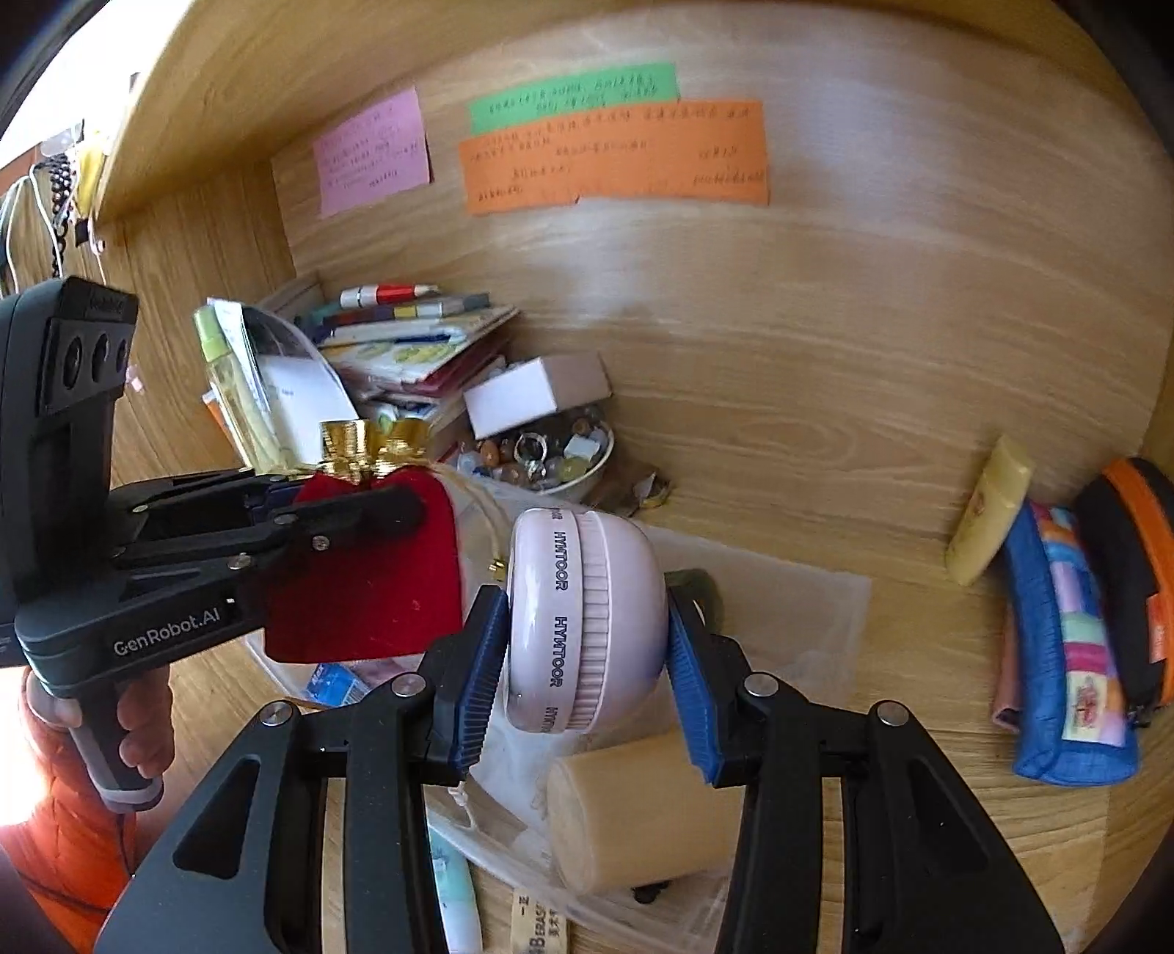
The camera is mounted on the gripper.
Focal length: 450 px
Query: I need the width of the pink round case at (587, 624). In centimeters, please.
Result: I'd estimate 3.5cm.
Query: How far is it from the pink round case at (587, 624) over to the red velvet pouch at (366, 587)? In centimeters, please.
Result: Around 8.2cm.
Query: Given the pink round case at (587, 624) and the red velvet pouch at (366, 587), return the one farther from the camera.
Result: The red velvet pouch, by depth.
